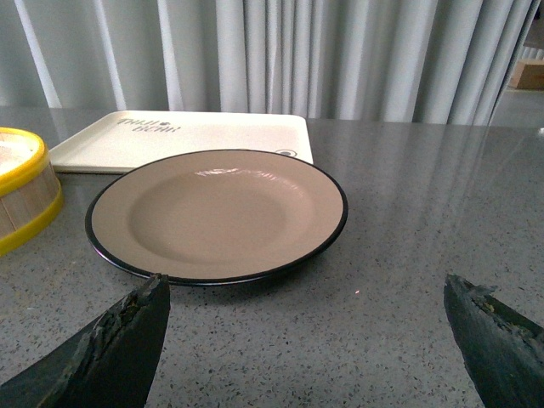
How far are the fingers' ends from the plate at (212, 217) in centimetres?
roughly 25.5 cm
From the fingertips, how far forward (along the gripper axis) is the yellow-rimmed wooden steamer basket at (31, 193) in centimetres?
Around 21.4 cm to go.
Gripper needs to go left or right to reach the yellow-rimmed wooden steamer basket?
The yellow-rimmed wooden steamer basket? left.
